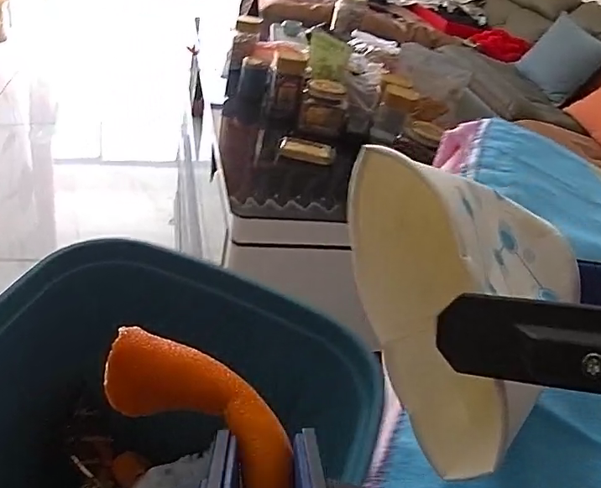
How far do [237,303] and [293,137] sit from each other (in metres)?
0.795

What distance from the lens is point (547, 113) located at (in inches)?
68.66

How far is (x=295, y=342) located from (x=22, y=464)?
0.170 metres

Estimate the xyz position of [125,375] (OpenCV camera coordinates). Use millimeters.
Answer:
(-44, 32, 121)

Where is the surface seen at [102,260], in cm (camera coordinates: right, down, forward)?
(-10.4, 0.7, 25.9)

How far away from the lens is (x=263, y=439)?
4.42 inches

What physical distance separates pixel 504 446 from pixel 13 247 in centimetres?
131.8

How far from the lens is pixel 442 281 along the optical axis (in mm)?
123

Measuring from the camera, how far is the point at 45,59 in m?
2.252

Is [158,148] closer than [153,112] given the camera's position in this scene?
Yes

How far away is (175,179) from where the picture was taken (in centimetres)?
158.4

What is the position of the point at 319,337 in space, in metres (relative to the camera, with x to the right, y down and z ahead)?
(0.009, 0.046, 0.251)

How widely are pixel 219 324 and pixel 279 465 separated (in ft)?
0.530

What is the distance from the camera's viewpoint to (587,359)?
0.294 feet

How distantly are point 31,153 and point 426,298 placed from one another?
173.8cm

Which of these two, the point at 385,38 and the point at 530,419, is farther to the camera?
the point at 385,38

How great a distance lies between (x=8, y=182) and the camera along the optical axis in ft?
4.591

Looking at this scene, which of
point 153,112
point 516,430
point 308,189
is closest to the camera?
point 516,430

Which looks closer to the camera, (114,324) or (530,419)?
(530,419)

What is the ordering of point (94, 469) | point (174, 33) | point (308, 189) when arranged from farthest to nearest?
1. point (174, 33)
2. point (308, 189)
3. point (94, 469)

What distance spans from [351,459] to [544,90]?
216.6 cm

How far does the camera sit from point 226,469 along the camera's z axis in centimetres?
9.7

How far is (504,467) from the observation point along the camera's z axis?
14.4 centimetres
